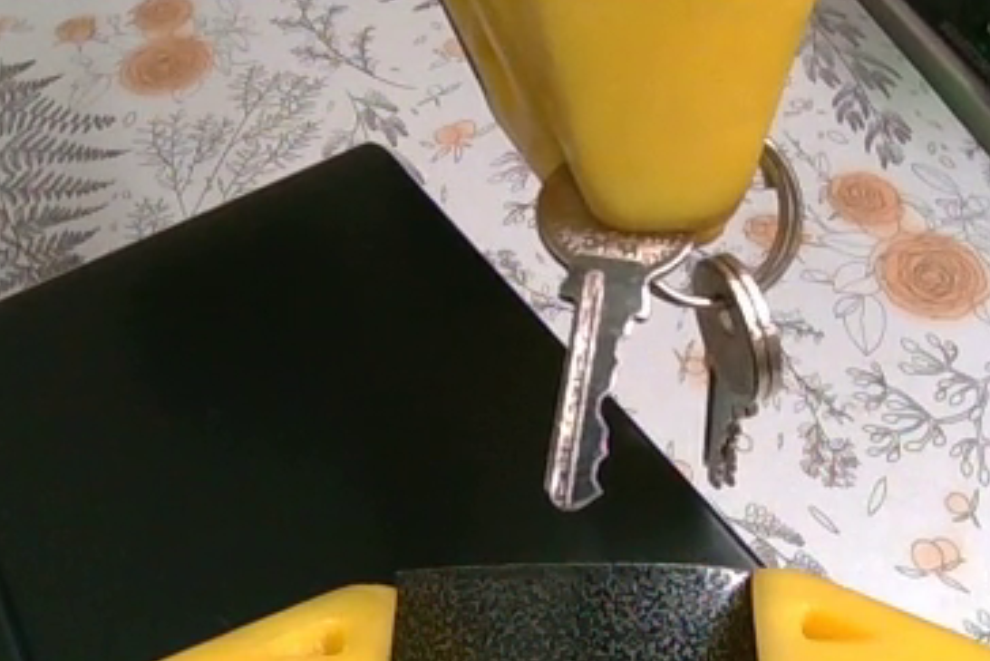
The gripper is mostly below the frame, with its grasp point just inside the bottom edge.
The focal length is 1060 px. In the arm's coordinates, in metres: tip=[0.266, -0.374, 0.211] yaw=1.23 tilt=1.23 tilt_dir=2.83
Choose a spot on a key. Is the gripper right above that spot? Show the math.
Key: at (741, 338)
Where the gripper would land: (568, 631)
Gap right in the picture ≈ 0.019 m
Gap up in the picture ≈ 0.029 m
Picture right, in the arm's axes = (cos(yaw), sin(yaw)) = (cos(1.23), sin(1.23)) = (0.334, 0.942)
Picture up, in the arm's axes = (-sin(yaw), cos(yaw)) = (-0.942, 0.334)
Move = gap right × picture right + gap up × picture up = 0.019 × (0.334, 0.942) + 0.029 × (-0.942, 0.334) = (-0.021, 0.028) m
Goal = tip + move = (0.266, -0.374) + (-0.021, 0.028) = (0.245, -0.346) m
Length of the move = √((-0.021)² + 0.028²) = 0.035 m
Lined up (within 0.02 m)? 0.035 ≥ 0.02, so no
